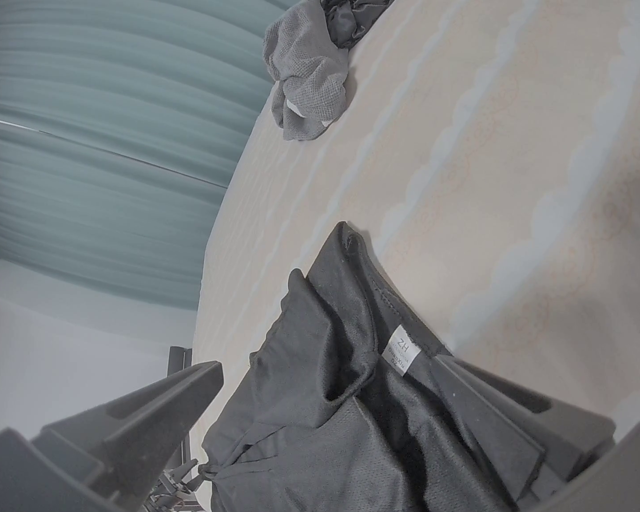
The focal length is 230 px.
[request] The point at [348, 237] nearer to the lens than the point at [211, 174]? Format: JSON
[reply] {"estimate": true}
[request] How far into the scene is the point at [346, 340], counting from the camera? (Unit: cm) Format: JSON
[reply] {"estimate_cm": 15.5}
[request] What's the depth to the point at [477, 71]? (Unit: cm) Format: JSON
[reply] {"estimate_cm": 10.4}
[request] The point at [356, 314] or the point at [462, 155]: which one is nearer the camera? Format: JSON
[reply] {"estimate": "point at [462, 155]"}
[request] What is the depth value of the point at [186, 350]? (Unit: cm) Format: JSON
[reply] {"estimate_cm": 209.1}
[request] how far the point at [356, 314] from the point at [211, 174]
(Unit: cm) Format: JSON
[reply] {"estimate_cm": 162.1}
